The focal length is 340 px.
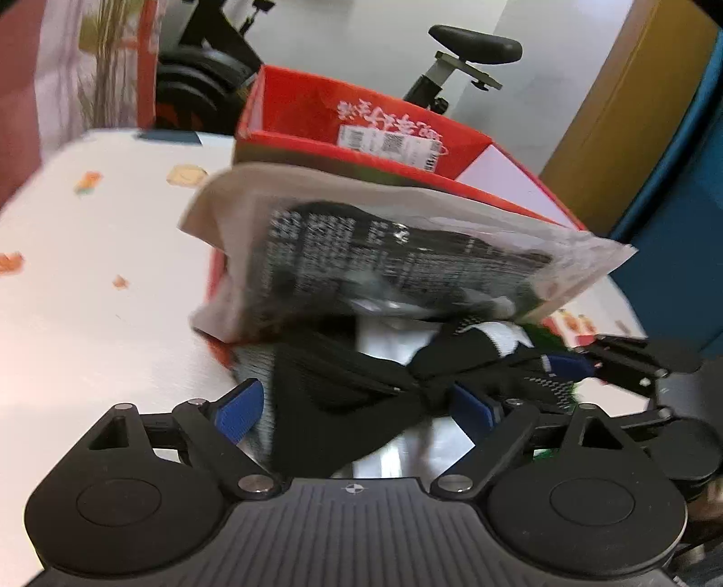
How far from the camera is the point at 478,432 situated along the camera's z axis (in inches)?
4.39

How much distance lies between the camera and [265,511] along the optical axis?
1.98 inches

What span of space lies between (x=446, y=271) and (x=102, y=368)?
20.9 cm

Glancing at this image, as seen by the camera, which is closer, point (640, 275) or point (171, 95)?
point (640, 275)

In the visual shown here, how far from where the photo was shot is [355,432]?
0.151 metres

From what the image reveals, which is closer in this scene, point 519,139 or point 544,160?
point 544,160

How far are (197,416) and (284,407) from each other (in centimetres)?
6.8

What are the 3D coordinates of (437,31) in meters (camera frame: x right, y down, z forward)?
(0.200, -0.678, 0.617)

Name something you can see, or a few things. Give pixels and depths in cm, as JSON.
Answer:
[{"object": "glove", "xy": [344, 407], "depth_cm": 15.7}, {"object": "red cardboard box", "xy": [362, 122], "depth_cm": 34.6}, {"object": "white patterned tablecloth", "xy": [91, 271], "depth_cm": 19.7}]

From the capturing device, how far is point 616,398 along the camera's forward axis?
1.032 feet

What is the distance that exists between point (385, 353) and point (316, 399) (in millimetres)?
49

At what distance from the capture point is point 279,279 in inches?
6.04

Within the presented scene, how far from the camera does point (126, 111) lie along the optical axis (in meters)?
0.414

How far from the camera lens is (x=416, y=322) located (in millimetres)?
207

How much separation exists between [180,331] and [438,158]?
1.177 ft

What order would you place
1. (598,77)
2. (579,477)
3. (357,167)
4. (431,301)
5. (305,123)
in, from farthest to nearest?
1. (598,77)
2. (305,123)
3. (431,301)
4. (357,167)
5. (579,477)

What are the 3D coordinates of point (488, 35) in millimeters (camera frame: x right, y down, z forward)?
(323, -662, 587)

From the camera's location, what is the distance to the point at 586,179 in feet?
2.023
